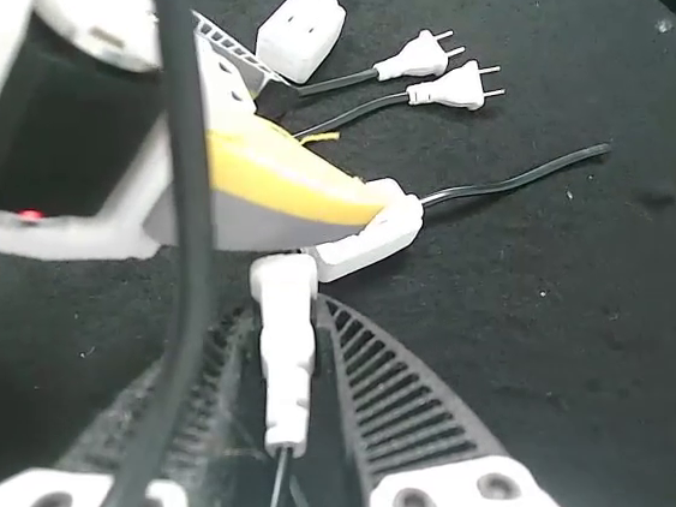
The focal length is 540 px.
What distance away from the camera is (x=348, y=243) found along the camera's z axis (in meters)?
0.213

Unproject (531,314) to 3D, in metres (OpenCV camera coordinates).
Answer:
(0.084, 0.026, 0.240)

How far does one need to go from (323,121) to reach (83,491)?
0.221 meters

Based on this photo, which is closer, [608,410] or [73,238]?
[73,238]

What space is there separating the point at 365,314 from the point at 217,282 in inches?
2.41

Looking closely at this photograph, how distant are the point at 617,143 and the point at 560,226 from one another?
78 mm

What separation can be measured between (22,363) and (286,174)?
14.0cm

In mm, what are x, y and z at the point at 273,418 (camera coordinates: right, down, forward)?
(-13, 34, 114)

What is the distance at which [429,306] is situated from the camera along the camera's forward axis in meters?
0.232

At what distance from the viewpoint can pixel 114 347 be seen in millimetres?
199

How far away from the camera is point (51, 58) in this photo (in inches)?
3.14

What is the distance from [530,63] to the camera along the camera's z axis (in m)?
0.327

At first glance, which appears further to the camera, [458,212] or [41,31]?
[458,212]

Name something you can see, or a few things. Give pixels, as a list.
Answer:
- black cord (286, 353)

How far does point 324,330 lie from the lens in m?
0.123

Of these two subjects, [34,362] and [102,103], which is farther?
[34,362]

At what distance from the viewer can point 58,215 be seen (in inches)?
3.76

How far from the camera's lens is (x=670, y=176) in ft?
0.988
